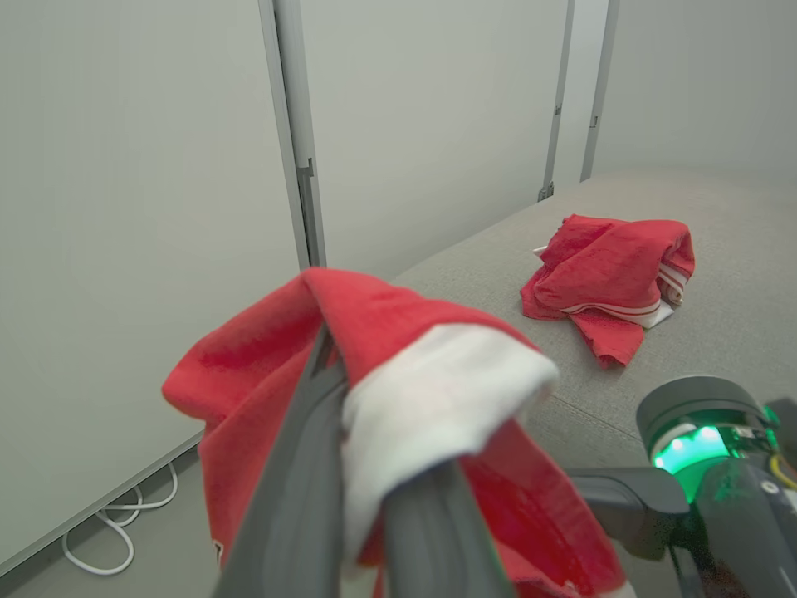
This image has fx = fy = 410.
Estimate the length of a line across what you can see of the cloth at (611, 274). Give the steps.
True span ~ 16.2 cm
Edge pixels: (554, 236), (670, 314)
Span in the image = sqrt((670 - 554)**2 + (314 - 236)**2) = 140 px
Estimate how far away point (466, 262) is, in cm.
64.4
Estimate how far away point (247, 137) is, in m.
0.649
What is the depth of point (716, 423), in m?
0.133
